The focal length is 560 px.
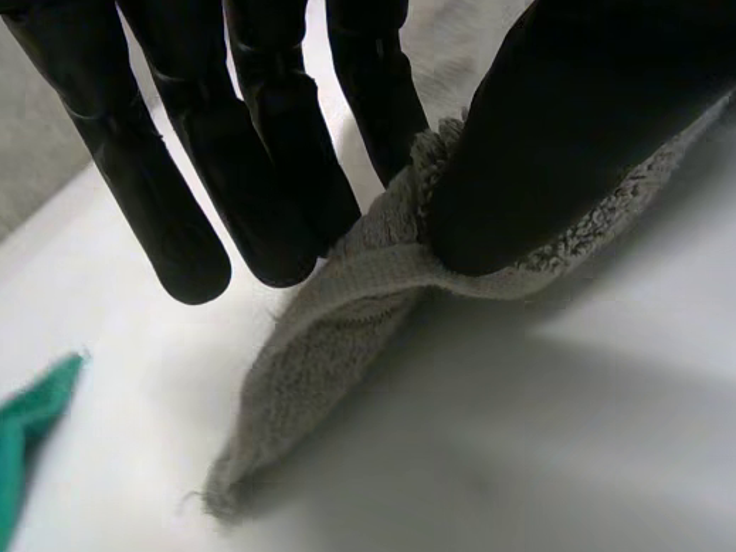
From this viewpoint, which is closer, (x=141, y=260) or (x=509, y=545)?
(x=509, y=545)

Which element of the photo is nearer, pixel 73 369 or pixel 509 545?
pixel 509 545

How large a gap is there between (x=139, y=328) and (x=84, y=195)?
31.5 cm

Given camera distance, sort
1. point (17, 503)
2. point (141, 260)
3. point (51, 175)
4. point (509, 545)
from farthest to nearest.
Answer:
1. point (51, 175)
2. point (141, 260)
3. point (17, 503)
4. point (509, 545)

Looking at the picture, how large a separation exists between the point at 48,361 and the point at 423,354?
0.671 feet

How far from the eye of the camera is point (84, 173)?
23.23 inches

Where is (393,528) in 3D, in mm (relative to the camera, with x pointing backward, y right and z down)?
(-131, 6, 60)

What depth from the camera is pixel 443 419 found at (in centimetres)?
14.6

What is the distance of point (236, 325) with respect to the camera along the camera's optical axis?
21.8 cm

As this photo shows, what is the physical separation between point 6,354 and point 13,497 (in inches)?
5.74

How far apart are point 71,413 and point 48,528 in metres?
0.06

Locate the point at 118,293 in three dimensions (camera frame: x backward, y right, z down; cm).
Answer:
(-28.9, -13.2, 0.9)

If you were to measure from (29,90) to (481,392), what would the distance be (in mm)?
620

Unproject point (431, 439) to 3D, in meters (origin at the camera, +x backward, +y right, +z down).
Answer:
(-0.144, 0.016, 0.042)

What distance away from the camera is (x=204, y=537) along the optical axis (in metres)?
0.15

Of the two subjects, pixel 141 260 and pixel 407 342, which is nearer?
pixel 407 342

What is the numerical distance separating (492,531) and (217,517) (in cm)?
7.7

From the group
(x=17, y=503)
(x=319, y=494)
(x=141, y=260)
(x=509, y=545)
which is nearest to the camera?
(x=509, y=545)

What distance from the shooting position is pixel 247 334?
0.21 meters

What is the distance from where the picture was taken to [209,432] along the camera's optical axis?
18.0 centimetres

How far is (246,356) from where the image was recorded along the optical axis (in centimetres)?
20.1

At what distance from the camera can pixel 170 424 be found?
19.0 cm

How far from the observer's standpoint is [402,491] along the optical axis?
0.14m
